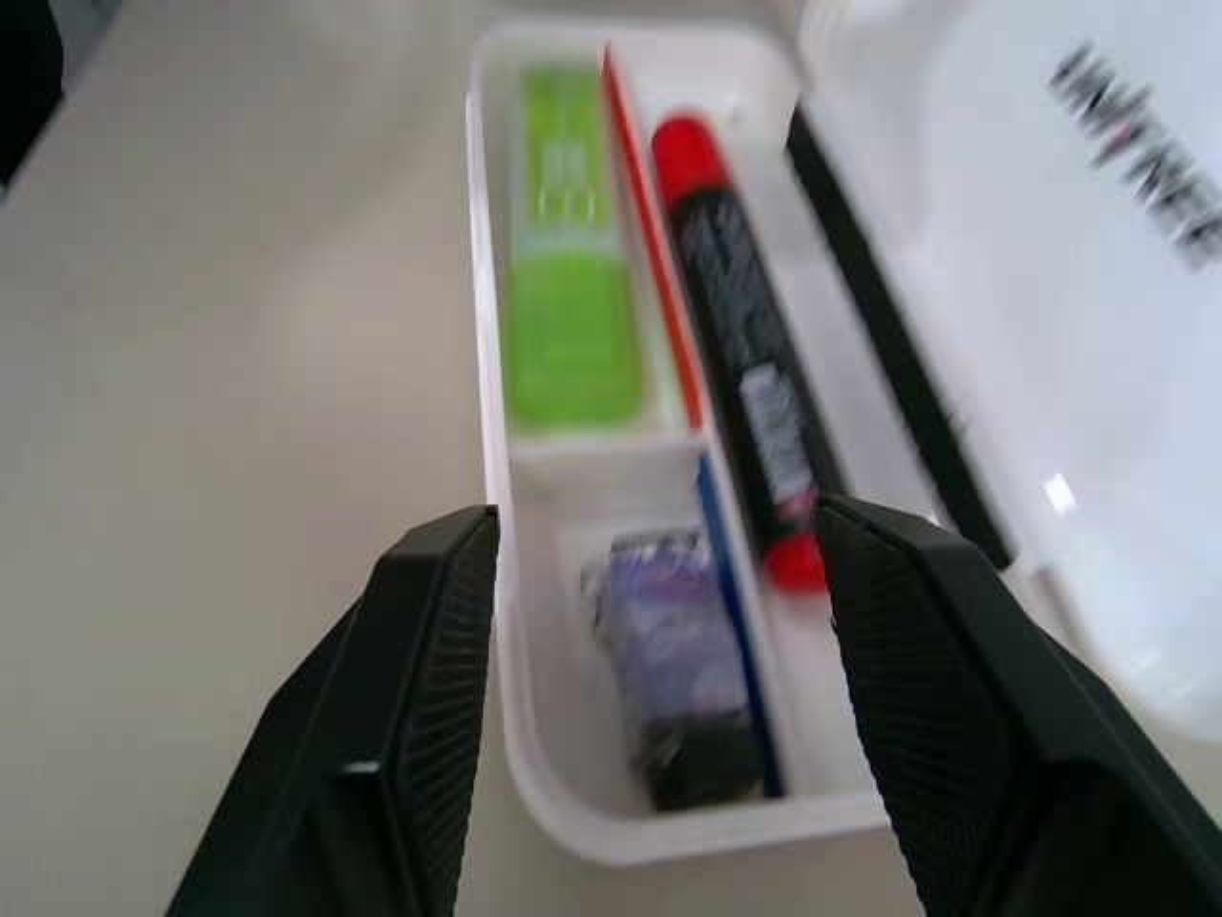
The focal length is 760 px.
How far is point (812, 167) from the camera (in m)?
0.21
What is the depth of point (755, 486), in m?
0.15
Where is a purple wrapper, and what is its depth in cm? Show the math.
Location: (669, 658)
Endpoints: (637, 533), (714, 804)
Span in the image = sqrt((714 - 637)^2 + (804 - 533)^2) = 282 px
Real span ≈ 5.0 cm
Distance from the camera = focal length * real span / span in the image = 760 * 5.0 / 282 = 13.5 cm
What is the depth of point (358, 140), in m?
0.22
